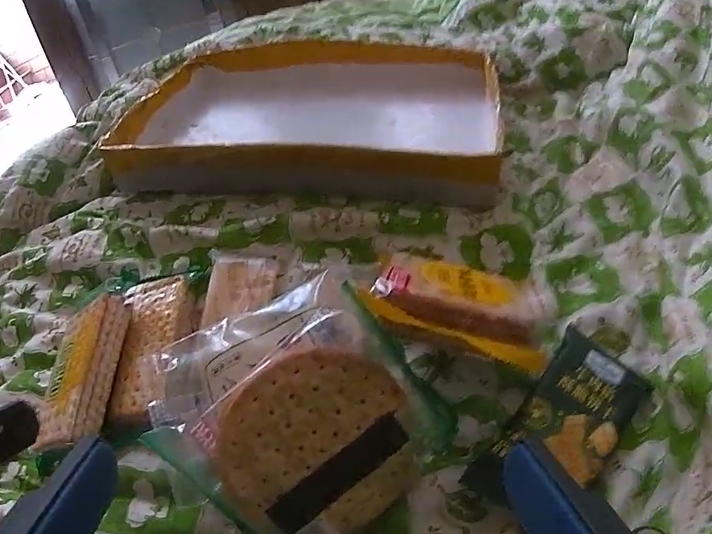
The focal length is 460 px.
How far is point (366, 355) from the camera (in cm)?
16.2
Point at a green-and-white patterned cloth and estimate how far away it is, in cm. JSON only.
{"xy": [698, 197], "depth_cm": 18.4}
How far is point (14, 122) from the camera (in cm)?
259.9
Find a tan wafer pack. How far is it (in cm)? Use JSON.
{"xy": [86, 364], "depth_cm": 20.7}
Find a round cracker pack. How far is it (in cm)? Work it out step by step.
Location: (312, 452)
Opposite edges: (235, 507), (395, 381)
Apparent size = sqrt((395 - 235)**2 + (507 - 381)**2) = 204 px
True size ~ 7.3 cm
Distance = focal length * true size / apparent size = 460 * 7.3 / 204 = 16.5 cm
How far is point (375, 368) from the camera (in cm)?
16.2
